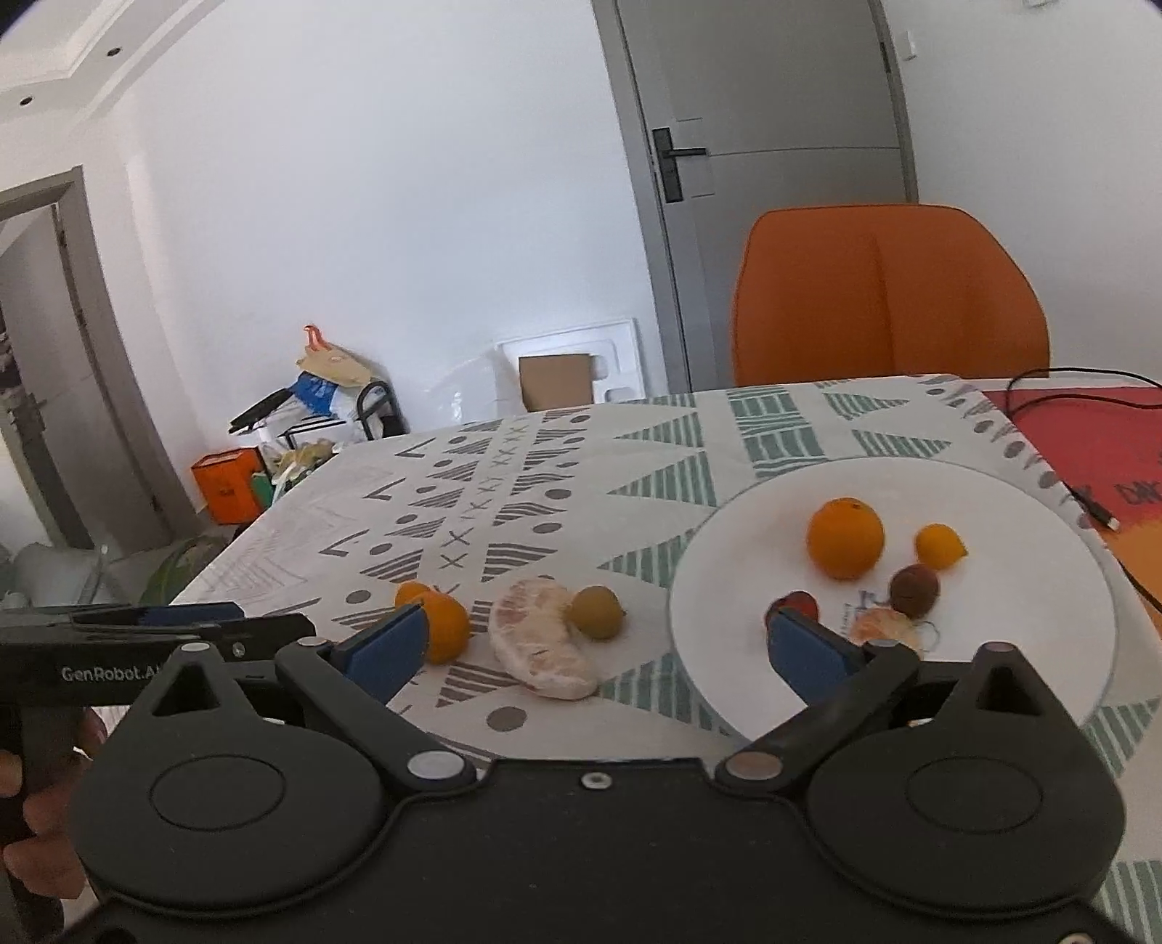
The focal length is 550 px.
Prompt: To drag the yellow-green fruit seen at (595, 611) away from the small orange fruit seen at (844, 532), should I pull it leftward in the picture?
Options: yes | no
Response: yes

Prompt: In which direction, rightward or leftward from the camera, would a sideways sweep of the small orange fruit seen at (844, 532) bring it into contact with the yellow-green fruit seen at (595, 611)?
Options: rightward | leftward
Response: leftward

Prompt: What sign is the white plate seen at (1030, 584)'s horizontal offset from centre if leftward counts as positive, negative or positive?
Options: positive | negative
Response: negative

Prompt: Would a person facing the camera need to reach to their left to get the white plate seen at (1030, 584)?
Options: yes | no
Response: yes

